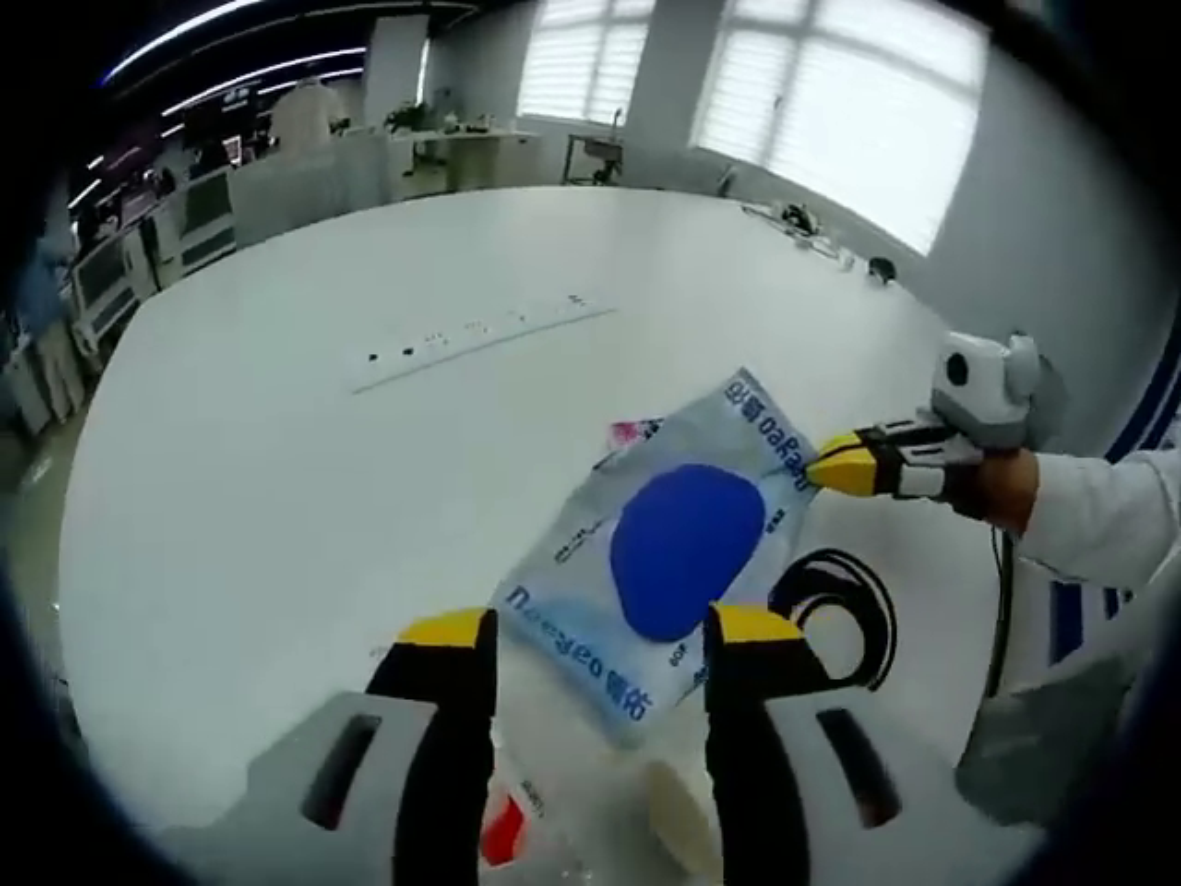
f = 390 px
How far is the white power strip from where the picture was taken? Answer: 30.0 centimeters
